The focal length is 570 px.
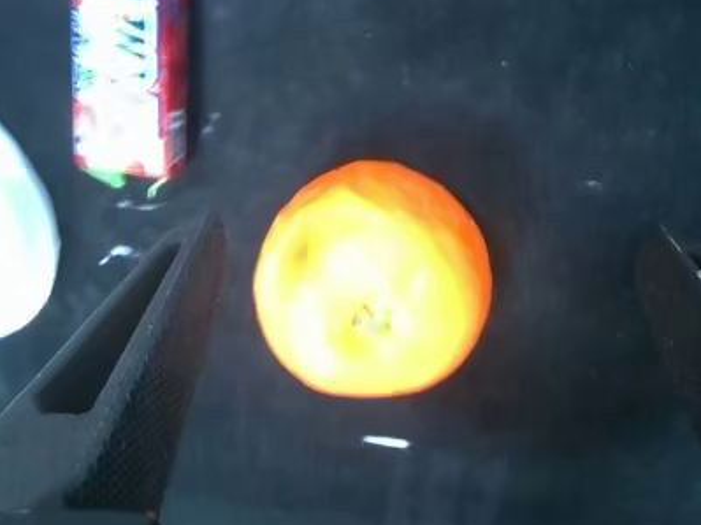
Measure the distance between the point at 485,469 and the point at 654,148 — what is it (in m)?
0.150

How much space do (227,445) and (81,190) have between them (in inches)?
4.77

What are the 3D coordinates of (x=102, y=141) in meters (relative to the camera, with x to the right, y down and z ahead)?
(-0.076, -0.038, 0.182)

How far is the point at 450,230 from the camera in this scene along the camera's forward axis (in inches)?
6.24

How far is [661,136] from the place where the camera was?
18.1 cm

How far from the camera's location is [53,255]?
21.6 cm

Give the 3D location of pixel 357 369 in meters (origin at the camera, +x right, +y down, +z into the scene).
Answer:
(0.002, 0.032, 0.171)

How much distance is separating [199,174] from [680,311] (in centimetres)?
15.6

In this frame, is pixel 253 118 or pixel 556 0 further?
pixel 253 118

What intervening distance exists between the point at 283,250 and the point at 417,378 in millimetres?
55

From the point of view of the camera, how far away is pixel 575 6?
0.168 meters

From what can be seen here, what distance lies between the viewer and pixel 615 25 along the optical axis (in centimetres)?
16.9

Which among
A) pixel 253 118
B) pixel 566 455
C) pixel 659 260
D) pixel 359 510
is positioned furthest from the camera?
pixel 359 510

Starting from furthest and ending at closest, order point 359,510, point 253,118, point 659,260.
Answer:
1. point 359,510
2. point 253,118
3. point 659,260

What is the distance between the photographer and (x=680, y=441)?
0.232 m

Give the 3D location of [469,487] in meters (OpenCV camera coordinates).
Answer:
(0.054, 0.101, 0.252)

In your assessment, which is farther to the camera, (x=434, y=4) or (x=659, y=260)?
(x=434, y=4)

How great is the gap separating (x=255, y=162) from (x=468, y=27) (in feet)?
0.269

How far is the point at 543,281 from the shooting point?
0.207m

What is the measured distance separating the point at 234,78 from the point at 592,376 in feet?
0.571

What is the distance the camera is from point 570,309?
0.691 feet

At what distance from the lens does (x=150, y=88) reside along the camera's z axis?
0.173 meters

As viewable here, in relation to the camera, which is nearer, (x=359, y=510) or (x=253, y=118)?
(x=253, y=118)
